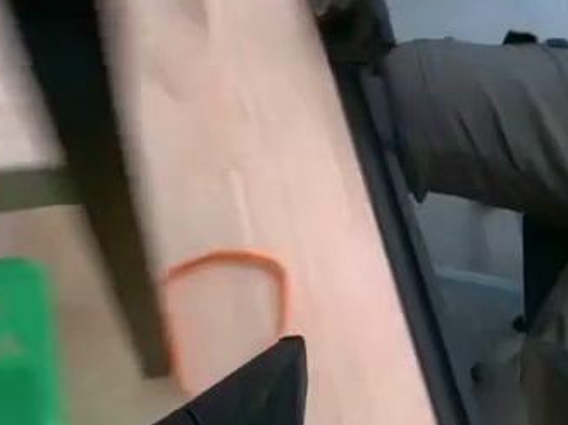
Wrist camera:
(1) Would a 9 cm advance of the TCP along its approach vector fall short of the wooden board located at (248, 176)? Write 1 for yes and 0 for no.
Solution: 1
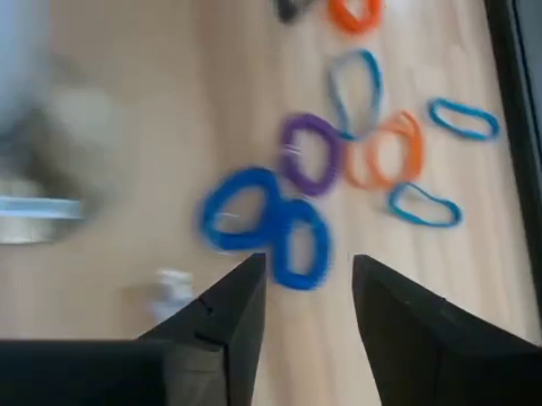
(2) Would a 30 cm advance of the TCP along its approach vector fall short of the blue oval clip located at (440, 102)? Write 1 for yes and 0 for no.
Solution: 0
